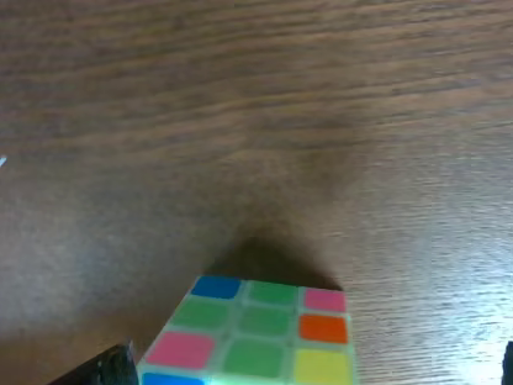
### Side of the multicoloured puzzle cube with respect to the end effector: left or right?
left

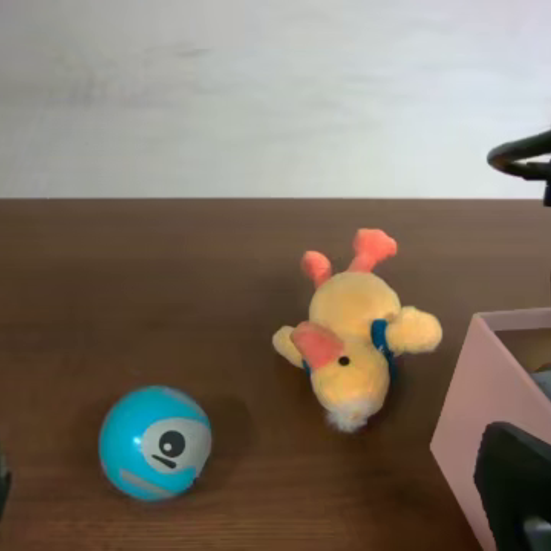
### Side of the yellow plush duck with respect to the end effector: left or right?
right

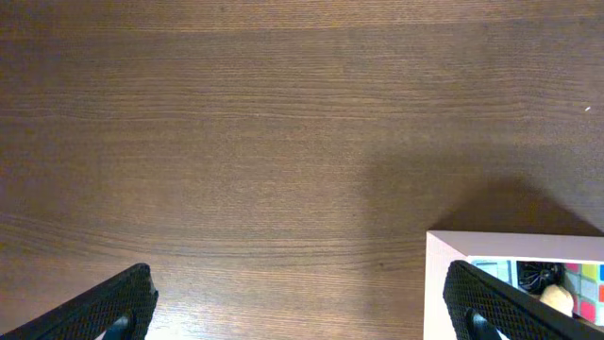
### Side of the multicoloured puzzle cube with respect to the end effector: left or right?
right

